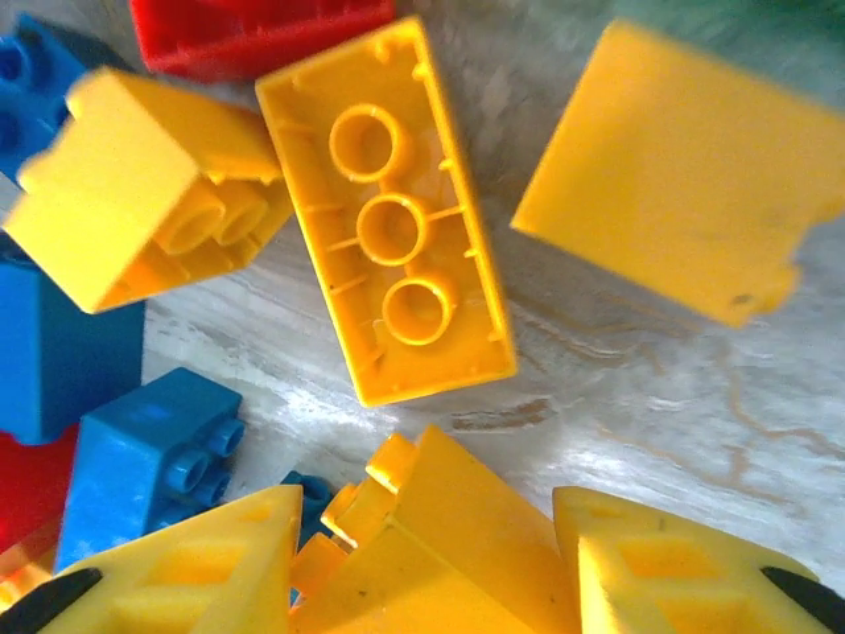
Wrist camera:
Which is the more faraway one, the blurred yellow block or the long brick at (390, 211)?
The long brick.
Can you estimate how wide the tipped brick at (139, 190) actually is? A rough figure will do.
Approximately 4 centimeters.
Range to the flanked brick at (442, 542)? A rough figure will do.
Approximately 8 centimeters.
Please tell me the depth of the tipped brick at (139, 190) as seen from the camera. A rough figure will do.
Approximately 8 centimeters.
